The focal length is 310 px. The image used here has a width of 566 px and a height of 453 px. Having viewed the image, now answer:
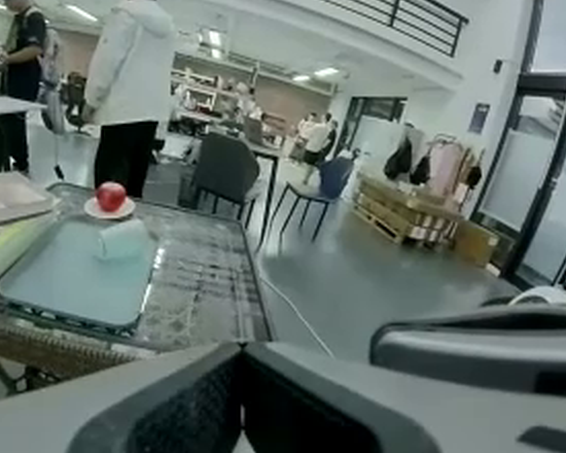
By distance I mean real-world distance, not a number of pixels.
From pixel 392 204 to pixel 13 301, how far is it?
3.943 m

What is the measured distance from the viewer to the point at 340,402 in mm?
70

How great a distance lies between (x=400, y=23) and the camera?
417.3 centimetres

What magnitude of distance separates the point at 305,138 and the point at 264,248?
3713mm

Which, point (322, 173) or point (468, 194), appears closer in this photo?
point (322, 173)

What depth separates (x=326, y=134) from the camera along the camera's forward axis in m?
5.618

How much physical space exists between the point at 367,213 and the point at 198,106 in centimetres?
285.9

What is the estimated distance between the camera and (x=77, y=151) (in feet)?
9.973

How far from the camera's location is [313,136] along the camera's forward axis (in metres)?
5.593

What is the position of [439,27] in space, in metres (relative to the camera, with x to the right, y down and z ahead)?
(2.620, -3.086, 4.254)

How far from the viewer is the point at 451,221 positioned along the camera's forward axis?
12.489 feet

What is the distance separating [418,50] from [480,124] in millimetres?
1432

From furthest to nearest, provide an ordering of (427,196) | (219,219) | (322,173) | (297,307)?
(427,196), (322,173), (297,307), (219,219)

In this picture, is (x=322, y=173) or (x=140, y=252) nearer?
(x=140, y=252)

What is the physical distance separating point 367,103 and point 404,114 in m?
0.759

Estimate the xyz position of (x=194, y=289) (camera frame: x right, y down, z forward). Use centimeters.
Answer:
(-17.5, 12.9, 60.5)

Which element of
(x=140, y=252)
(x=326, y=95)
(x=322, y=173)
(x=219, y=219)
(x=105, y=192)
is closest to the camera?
(x=140, y=252)

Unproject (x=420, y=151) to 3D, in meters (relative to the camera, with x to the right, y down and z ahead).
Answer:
(2.344, -1.220, 5.039)

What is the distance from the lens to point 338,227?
11.865 ft

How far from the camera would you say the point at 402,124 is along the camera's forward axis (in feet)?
17.420

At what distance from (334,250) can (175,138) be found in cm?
256.7

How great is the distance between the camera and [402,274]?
2.907 m

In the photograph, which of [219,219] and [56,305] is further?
[219,219]
